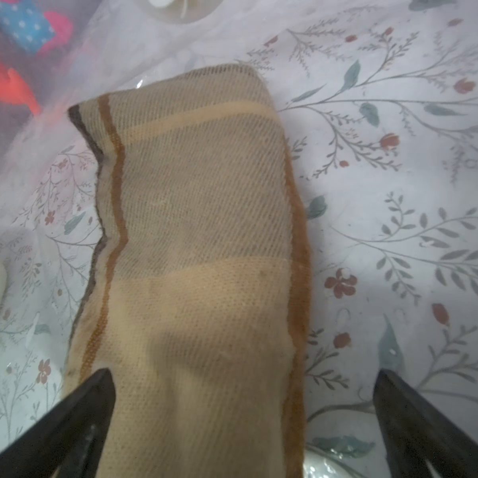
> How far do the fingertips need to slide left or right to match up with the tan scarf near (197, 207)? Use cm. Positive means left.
2.7
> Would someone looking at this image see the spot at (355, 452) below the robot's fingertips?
yes
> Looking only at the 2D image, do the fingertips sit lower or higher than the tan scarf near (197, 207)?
lower
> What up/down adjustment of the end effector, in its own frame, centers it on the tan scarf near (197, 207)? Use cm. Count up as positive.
3.5
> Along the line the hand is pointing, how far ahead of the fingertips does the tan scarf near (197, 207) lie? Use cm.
7.6
